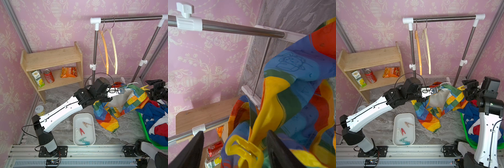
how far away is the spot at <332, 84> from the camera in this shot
about 36.3 cm
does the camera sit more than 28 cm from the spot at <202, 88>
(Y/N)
Y
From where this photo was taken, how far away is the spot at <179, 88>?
about 50.6 cm
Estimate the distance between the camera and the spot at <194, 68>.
about 49.7 cm
